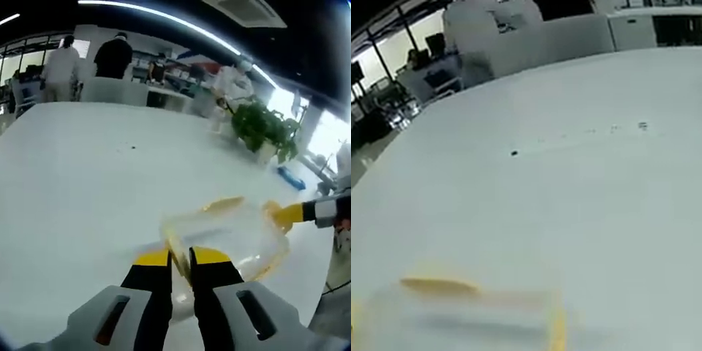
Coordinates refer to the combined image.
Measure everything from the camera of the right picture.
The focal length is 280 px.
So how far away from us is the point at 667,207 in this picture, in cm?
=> The point at 667,207 sits about 26 centimetres away.
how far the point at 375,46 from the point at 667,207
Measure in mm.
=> I'd say 5479 millimetres.
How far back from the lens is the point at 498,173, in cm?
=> Around 42 centimetres.
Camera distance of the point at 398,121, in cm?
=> It's 399 centimetres away.
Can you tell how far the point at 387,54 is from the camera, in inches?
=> Roughly 170 inches from the viewpoint.
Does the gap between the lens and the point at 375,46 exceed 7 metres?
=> nope
